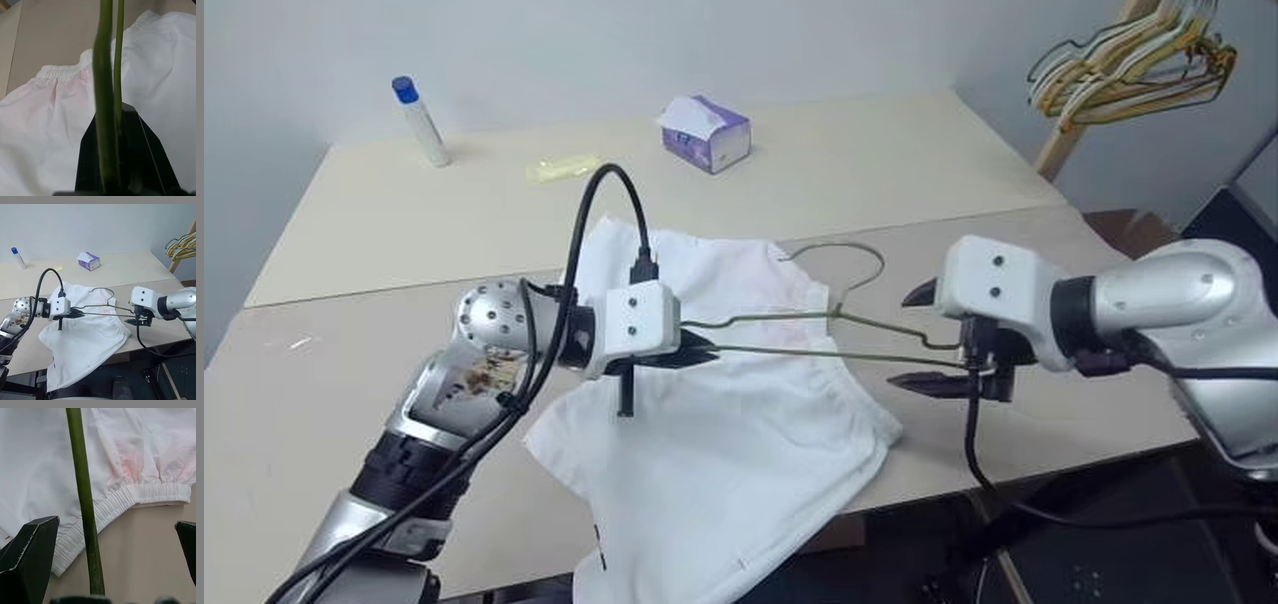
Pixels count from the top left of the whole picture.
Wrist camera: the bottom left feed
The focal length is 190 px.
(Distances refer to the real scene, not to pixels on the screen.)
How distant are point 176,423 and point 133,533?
8.15 inches

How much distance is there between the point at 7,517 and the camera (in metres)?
0.19

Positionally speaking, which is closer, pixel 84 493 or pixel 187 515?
pixel 84 493

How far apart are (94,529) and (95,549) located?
0.037ft

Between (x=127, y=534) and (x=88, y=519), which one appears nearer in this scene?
(x=88, y=519)

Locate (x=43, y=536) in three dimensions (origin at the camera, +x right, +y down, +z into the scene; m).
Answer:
(-0.021, 0.012, 0.075)

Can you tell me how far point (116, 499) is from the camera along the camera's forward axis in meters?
0.23

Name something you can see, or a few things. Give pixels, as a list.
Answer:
- gathered elastic waistband (145, 493)

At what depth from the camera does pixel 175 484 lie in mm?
266

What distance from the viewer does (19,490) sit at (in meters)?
0.20

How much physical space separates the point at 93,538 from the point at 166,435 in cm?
26.6

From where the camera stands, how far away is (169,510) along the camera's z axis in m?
0.27

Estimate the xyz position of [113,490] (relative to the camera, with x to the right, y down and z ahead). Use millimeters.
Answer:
(19, -19, 233)

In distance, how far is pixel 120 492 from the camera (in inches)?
9.12

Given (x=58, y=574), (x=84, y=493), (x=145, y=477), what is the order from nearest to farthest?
(x=84, y=493) → (x=58, y=574) → (x=145, y=477)

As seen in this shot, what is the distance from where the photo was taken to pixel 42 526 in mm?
76

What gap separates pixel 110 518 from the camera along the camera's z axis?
22.1 centimetres

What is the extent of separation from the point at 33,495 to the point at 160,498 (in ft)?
0.52
